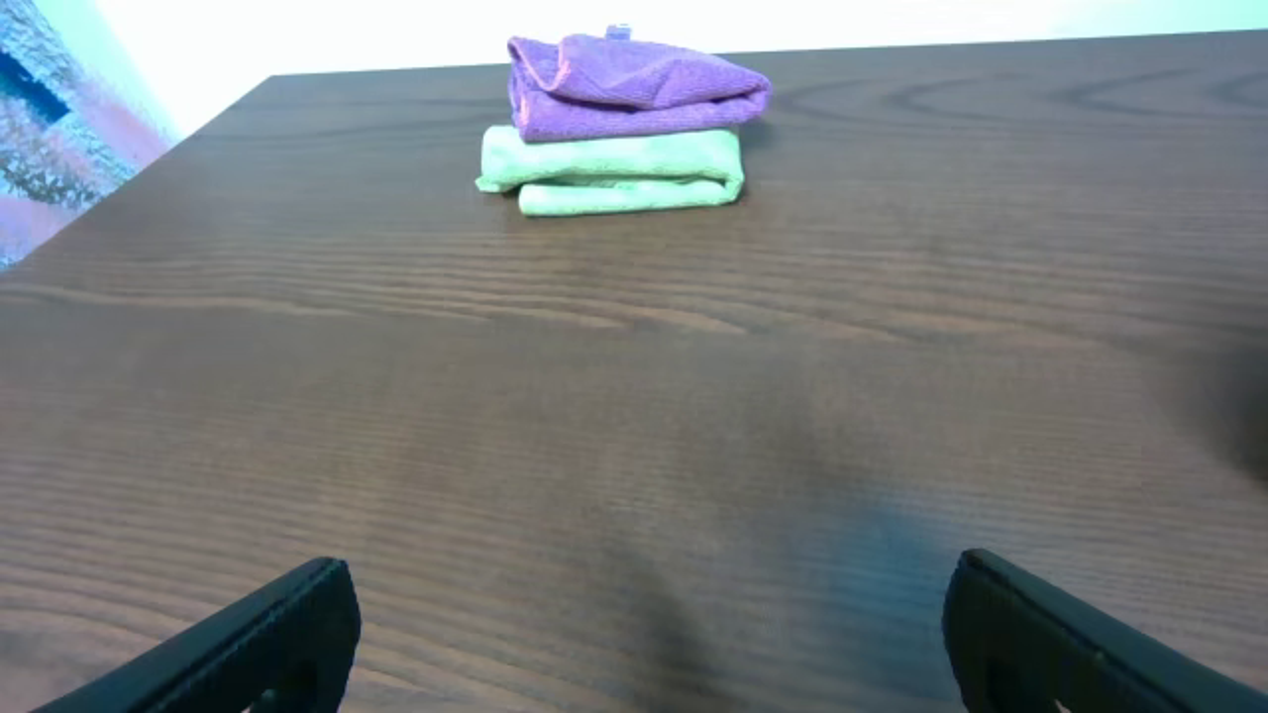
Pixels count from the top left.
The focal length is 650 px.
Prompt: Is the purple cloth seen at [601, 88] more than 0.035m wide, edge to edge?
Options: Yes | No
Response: Yes

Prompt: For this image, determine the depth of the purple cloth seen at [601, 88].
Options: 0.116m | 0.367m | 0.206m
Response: 0.367m

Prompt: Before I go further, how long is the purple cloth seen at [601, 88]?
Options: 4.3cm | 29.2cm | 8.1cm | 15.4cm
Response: 15.4cm

